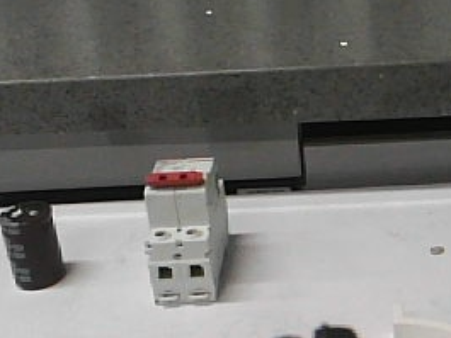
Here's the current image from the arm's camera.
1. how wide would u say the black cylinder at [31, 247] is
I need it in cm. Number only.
3.0
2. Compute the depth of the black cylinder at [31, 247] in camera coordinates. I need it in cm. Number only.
49.5
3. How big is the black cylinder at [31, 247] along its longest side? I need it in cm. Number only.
5.3
